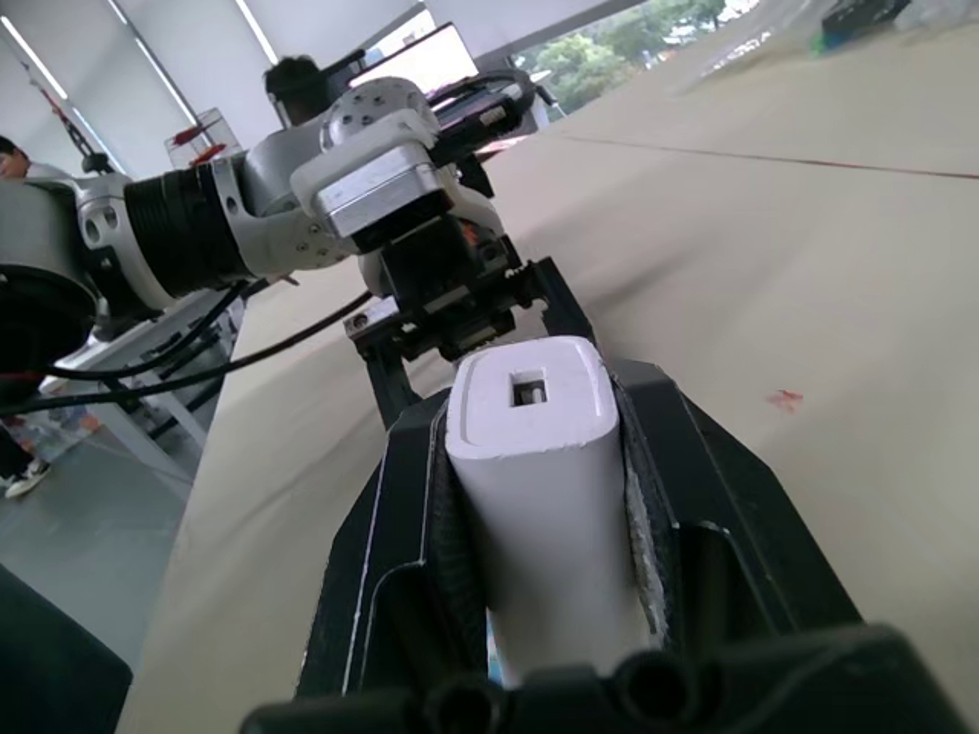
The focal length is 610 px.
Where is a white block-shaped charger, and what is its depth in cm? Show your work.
Location: (542, 461)
Opposite edges: (478, 518), (623, 496)
Span in pixels = sqrt((623 - 478)^2 + (518 - 496)^2) = 147 px
Real span: about 1.8 cm
Depth = focal length * real span / span in pixels = 610 * 1.8 / 147 = 7.5 cm
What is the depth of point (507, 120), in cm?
19.8
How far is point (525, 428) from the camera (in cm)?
7.3
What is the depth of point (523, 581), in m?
0.08
